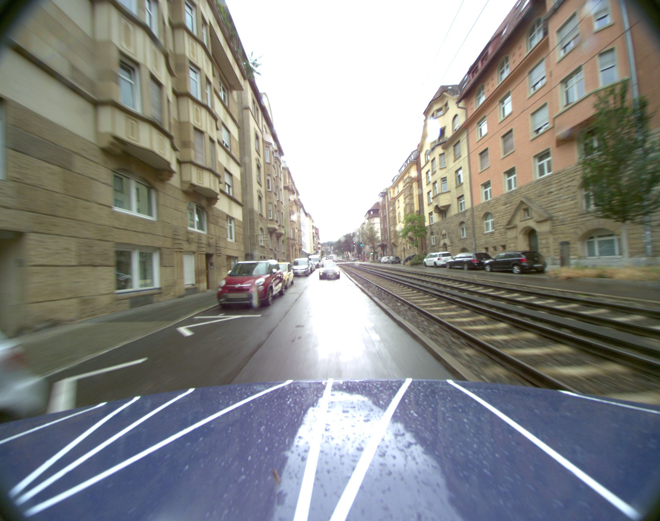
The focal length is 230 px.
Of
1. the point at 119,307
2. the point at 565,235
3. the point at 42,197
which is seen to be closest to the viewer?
the point at 42,197

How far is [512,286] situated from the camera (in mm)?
9685

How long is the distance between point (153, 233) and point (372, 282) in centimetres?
1245

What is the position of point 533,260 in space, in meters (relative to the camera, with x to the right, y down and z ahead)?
(12.25, -0.17, 14.08)

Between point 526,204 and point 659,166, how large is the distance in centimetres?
949

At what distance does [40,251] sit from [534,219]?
26243mm

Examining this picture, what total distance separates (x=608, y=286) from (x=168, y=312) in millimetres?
16924

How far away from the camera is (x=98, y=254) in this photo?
684 cm

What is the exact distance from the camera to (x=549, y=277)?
12631mm

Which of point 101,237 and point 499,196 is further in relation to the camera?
point 499,196

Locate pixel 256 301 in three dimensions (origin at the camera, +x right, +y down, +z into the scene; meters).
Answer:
(-2.40, 1.24, 7.48)

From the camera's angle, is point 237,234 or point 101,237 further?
point 237,234

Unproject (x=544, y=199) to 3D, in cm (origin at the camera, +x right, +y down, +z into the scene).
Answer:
(1590, -473, 1726)

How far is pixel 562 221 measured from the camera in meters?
16.1

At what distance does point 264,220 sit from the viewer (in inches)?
976

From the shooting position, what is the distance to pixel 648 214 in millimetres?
9515

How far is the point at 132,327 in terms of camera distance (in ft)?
20.2

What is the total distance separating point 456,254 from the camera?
29.7 meters

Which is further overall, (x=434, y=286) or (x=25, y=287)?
(x=434, y=286)

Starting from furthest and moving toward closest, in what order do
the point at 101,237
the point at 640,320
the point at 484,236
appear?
the point at 484,236
the point at 101,237
the point at 640,320

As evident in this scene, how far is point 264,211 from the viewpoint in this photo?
24.9 metres

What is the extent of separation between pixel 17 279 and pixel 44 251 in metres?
0.75

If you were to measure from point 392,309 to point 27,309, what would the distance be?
9.05 metres
